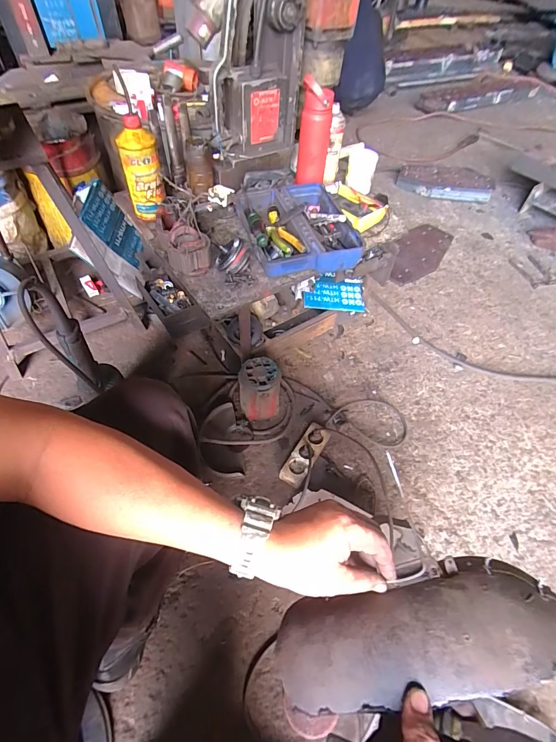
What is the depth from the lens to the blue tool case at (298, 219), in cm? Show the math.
Edge pixels: (246, 175), (360, 261)
Real size across the view ≈ 33.9 cm
Apparent size = √((360 − 246)² + (261 − 175)²) = 143 px
Focal length ≈ 360 px
Distance = focal length × real size ÷ apparent size = 360 × 33.9 ÷ 143 = 85.3 cm
